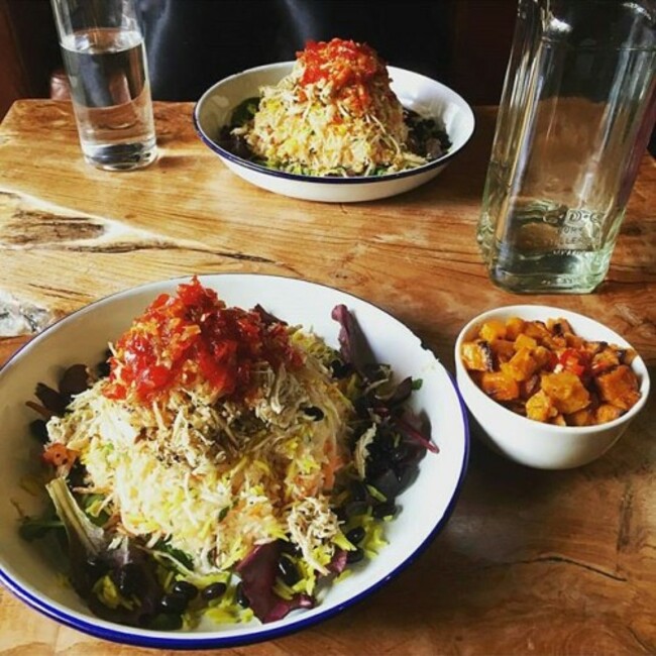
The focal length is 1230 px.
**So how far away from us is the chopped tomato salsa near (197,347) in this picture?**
Measured from the camera, the chopped tomato salsa near (197,347) is 23.3 inches away.

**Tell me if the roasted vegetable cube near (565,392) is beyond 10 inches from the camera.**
Yes

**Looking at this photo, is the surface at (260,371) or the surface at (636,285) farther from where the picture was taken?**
Seen from the camera, of the surface at (260,371) and the surface at (636,285) the further one is the surface at (636,285).

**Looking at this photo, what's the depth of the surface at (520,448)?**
The estimated depth of the surface at (520,448) from the camera is 24.6 inches.

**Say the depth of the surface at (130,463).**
Relative to the camera, the surface at (130,463) sits at a depth of 23.7 inches.

